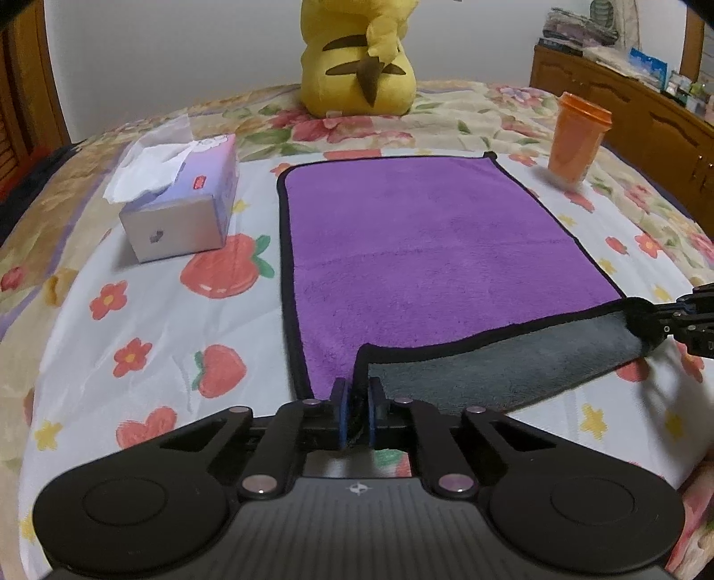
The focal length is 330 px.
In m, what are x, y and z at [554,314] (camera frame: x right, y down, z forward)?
(0.143, 0.004, 0.216)

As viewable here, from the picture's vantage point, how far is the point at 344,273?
24.2 centimetres

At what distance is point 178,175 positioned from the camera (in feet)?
0.780

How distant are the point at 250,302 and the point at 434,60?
1.699 metres

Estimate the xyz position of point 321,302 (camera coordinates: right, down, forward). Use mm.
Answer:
(-26, -4, 222)

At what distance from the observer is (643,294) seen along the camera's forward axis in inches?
9.78

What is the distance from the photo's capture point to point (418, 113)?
0.610 m

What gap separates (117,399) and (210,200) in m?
0.162

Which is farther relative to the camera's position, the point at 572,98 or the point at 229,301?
the point at 572,98

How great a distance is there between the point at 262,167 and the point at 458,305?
29.7 centimetres

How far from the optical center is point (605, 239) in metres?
0.307

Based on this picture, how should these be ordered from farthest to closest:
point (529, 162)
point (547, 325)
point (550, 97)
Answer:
point (550, 97)
point (529, 162)
point (547, 325)

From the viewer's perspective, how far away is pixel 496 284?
0.240 metres

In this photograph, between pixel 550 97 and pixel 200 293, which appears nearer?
pixel 200 293

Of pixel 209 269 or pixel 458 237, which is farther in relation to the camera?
pixel 458 237

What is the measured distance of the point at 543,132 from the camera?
62.0cm

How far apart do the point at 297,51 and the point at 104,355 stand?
5.067ft

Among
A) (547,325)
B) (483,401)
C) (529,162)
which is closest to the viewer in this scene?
(483,401)

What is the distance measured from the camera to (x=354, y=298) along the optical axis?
0.740 ft

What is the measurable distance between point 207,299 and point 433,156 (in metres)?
0.331

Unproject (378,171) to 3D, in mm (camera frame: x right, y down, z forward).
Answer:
(20, -158, 356)

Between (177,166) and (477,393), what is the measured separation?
0.979 feet

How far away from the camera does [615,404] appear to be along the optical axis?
0.174 metres
